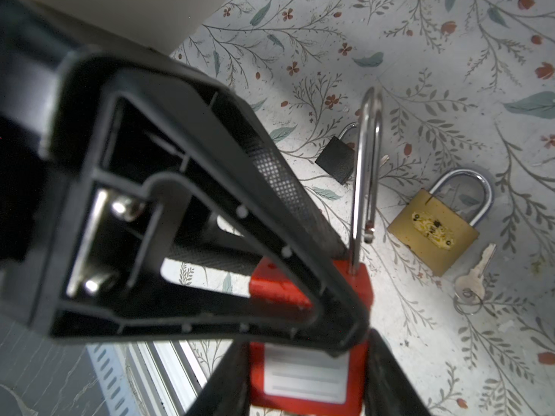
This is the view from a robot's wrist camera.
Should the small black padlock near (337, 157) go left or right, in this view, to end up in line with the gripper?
Left.

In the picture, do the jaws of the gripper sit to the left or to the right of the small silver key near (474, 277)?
Left.

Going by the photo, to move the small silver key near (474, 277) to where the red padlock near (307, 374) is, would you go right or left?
Left.

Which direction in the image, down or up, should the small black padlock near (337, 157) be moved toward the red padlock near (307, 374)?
Down.

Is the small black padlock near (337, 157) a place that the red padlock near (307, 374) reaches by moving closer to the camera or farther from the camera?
Farther.

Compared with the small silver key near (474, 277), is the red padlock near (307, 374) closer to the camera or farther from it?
Closer.

